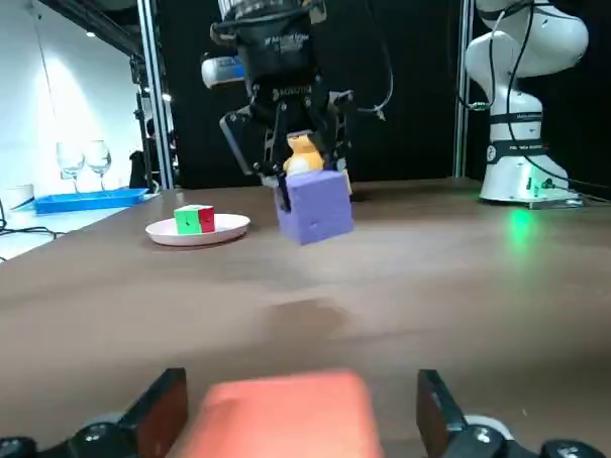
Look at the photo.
**What depth does the camera see the purple foam cube block at? Roughly is fine. Answer in a sentence.**
In camera coordinates, the purple foam cube block has a depth of 34 cm.

**you need to point at the purple foam cube block - up or down in your camera picture? Answer in a sentence.**
The gripper, to aim squarely at the purple foam cube block, must move in the image up.

